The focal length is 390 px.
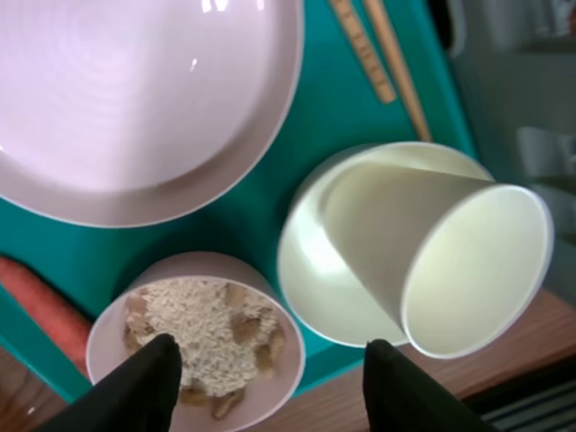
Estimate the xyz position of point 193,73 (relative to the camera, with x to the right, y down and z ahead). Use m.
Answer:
(-0.048, -0.072, 0.195)

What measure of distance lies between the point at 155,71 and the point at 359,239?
0.425 feet

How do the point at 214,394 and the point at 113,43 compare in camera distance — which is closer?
the point at 113,43

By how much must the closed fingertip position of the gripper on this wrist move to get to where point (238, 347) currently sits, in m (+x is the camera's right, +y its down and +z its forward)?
(-0.027, 0.050, 0.153)

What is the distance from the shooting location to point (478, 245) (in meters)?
0.173

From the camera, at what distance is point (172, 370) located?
0.292 ft

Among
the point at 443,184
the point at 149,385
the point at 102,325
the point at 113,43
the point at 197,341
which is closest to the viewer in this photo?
the point at 149,385

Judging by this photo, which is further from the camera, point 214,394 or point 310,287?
point 214,394

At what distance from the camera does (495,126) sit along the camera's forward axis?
0.639ft

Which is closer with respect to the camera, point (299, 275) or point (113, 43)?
point (113, 43)

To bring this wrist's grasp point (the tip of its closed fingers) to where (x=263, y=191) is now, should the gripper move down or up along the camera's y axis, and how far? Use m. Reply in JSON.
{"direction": "up", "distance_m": 0.048}

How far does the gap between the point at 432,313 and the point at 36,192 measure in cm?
20.5

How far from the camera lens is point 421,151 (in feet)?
0.629

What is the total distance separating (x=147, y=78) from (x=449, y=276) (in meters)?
0.173

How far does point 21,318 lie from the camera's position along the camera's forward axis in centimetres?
24.1

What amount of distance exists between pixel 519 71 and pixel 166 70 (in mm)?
158

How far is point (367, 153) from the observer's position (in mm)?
187

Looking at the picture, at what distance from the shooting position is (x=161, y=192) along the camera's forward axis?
0.214 m

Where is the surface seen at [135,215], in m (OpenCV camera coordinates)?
(-0.083, 0.000, 0.209)

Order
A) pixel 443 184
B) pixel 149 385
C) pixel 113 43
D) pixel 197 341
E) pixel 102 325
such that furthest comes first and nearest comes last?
pixel 197 341 > pixel 102 325 > pixel 113 43 > pixel 443 184 > pixel 149 385

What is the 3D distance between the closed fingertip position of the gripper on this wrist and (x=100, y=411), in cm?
4.4

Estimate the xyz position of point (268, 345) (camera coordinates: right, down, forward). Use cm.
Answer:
(-1.3, 8.3, 25.1)

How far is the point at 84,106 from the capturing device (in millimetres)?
194

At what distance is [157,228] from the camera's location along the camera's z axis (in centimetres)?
22.9

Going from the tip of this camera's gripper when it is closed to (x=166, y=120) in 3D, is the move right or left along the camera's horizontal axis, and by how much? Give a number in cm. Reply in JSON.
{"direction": "left", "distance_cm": 5.9}

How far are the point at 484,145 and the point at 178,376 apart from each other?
0.636ft

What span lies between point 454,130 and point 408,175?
0.063m
